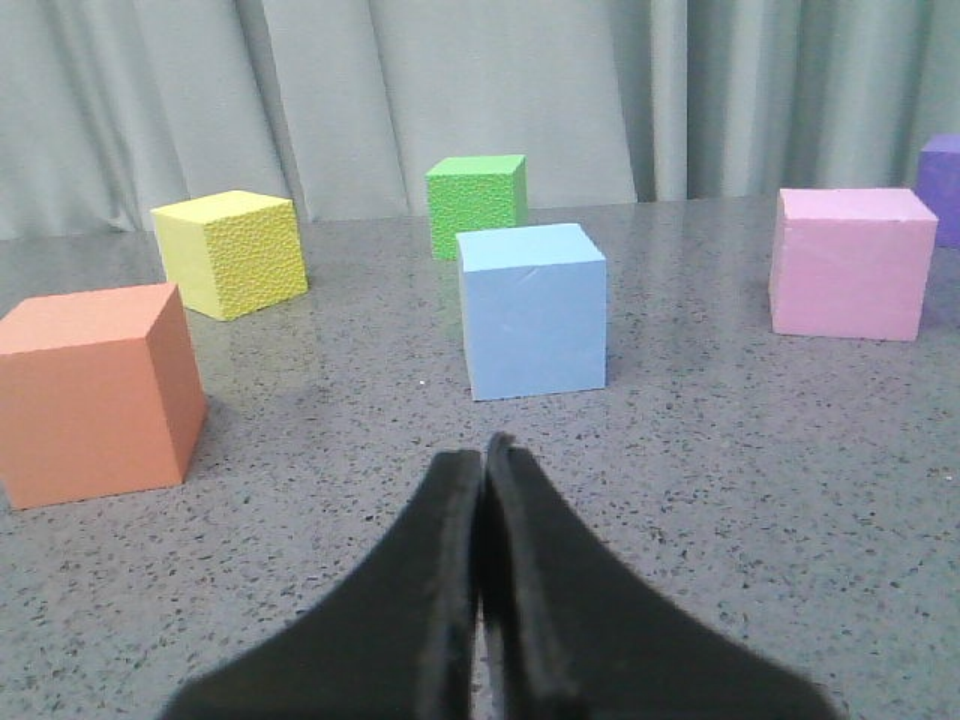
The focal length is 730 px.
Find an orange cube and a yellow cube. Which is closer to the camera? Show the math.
Orange cube: at (92, 392), depth ≈ 26.0 cm
Yellow cube: at (230, 252), depth ≈ 42.6 cm
Compare the depths: 26.0 < 42.6
Answer: orange cube
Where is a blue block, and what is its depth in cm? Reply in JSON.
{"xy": [533, 309], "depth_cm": 31.0}
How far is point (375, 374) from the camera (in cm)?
35.6
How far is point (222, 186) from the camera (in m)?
0.627
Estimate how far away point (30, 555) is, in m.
0.248
